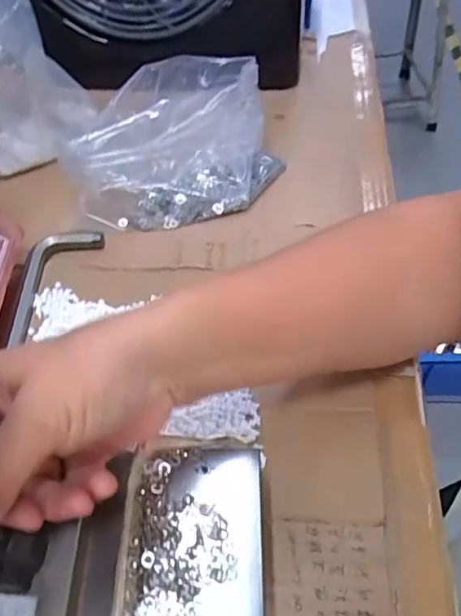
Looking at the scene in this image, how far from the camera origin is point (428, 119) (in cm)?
172.4

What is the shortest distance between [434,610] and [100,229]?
35.5 cm

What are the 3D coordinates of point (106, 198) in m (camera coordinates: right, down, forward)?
(-0.105, -0.089, 0.458)

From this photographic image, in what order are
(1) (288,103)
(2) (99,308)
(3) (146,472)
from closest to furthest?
(3) (146,472) < (2) (99,308) < (1) (288,103)

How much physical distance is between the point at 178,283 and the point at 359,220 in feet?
0.507

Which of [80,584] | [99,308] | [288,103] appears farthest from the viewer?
[288,103]

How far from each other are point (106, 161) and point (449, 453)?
0.957 metres

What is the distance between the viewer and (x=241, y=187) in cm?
46.3

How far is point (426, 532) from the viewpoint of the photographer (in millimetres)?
289

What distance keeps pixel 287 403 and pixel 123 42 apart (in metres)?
0.441

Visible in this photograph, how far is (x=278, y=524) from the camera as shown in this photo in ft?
0.961

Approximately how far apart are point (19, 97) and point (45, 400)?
0.366m

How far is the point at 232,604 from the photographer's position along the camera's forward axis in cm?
23.4

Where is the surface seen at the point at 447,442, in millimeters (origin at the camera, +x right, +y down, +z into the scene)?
(436, 275, 1092)

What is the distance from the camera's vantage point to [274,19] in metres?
0.579

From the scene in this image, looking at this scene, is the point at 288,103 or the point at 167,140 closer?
the point at 167,140

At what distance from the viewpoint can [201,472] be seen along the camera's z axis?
0.275 meters

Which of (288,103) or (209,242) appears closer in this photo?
(209,242)

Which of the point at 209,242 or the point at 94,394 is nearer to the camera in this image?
the point at 94,394

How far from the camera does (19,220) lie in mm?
522

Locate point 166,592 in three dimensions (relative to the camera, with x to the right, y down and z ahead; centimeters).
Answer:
(-3.0, 13.2, 23.6)

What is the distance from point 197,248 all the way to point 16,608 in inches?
11.33

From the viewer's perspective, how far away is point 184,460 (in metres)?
0.280
